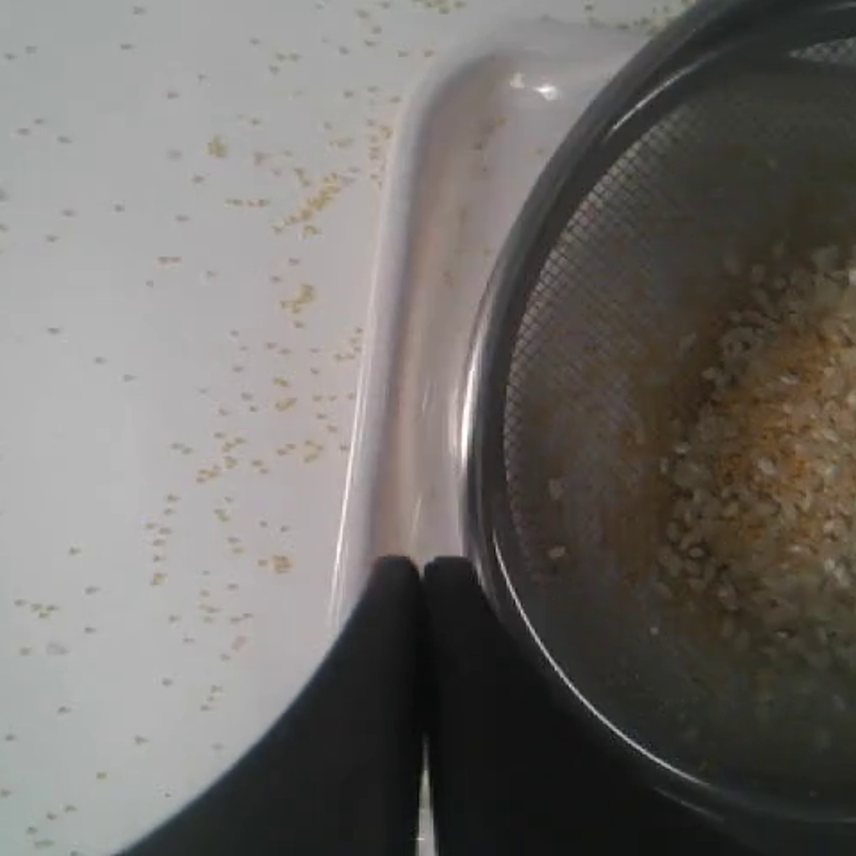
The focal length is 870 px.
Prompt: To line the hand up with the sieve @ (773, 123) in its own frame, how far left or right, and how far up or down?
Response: 83 mm right / 57 mm up

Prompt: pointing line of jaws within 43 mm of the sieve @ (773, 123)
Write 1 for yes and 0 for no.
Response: 0

